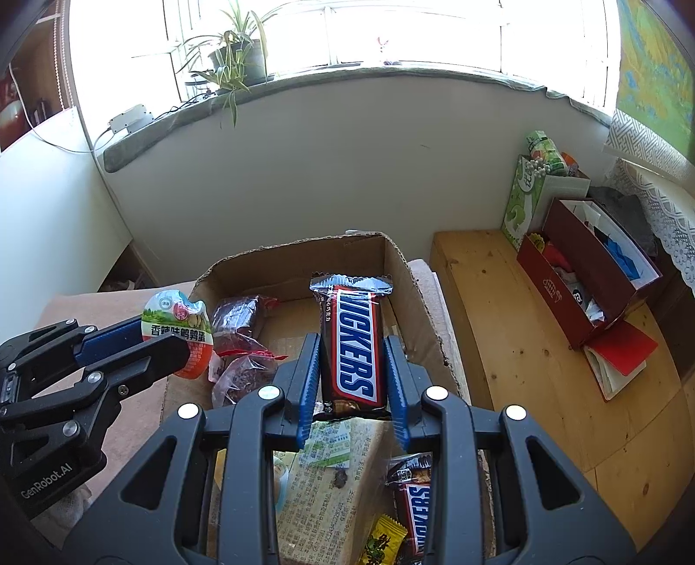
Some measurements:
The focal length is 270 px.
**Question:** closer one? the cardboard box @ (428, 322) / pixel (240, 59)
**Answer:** The cardboard box @ (428, 322) is closer to the camera.

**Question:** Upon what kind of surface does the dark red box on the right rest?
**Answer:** A light brown wooden surface

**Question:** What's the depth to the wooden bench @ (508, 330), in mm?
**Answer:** Roughly 472 millimetres.

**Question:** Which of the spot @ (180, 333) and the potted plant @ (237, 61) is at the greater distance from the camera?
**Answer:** My answer is the potted plant.

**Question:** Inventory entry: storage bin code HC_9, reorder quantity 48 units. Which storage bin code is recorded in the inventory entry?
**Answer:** The recorded storage bin code is HC_9.

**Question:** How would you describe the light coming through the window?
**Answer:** Very bright, overexposed daylight

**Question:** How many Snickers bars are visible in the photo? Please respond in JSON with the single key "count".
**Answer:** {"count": 2}

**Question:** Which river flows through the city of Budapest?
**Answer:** The Danube flows through Budapest.

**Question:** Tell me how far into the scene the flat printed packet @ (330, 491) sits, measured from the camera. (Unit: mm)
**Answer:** The camera is 108 millimetres from the flat printed packet @ (330, 491).

